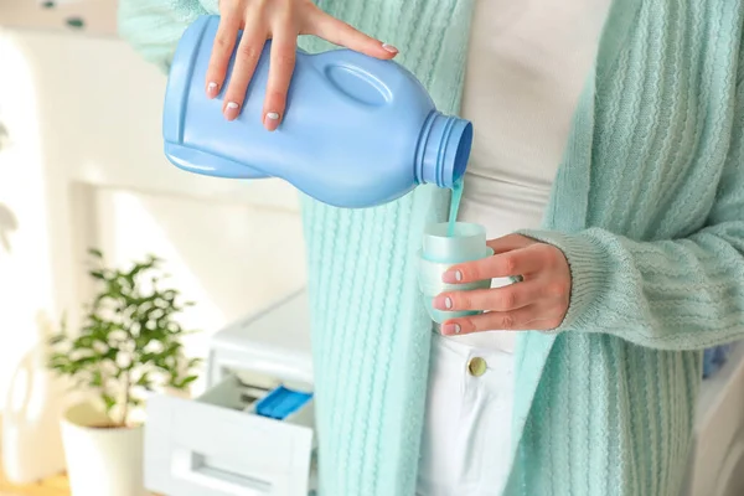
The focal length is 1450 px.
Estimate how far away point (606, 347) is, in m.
1.43
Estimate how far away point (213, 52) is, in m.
1.28
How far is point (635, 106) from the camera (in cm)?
139.2
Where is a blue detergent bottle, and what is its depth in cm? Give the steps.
Location: (319, 128)
Endpoints: (165, 103), (468, 150)
Apparent size = √((468 − 165)² + (150 − 103)²) = 307 px
Physical size ≈ 27.0 cm
Distance = focal length × physical size ÷ apparent size = 1450 × 27.0 ÷ 307 = 127.5 cm
